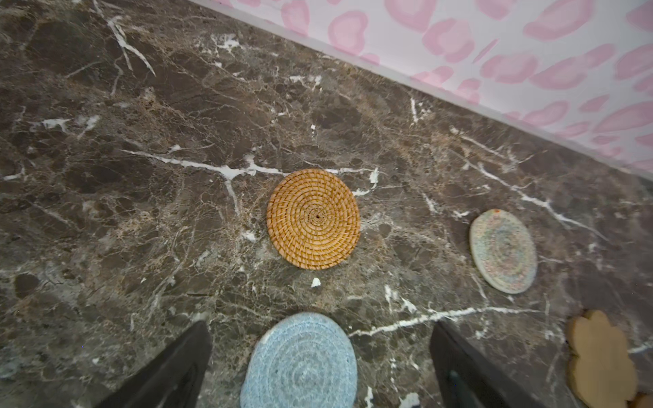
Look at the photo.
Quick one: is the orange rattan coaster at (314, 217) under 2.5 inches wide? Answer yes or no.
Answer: no
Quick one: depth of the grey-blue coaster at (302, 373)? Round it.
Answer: Maybe 8 inches.
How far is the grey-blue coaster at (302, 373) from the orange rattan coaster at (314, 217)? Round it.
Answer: I'd say 5 inches.
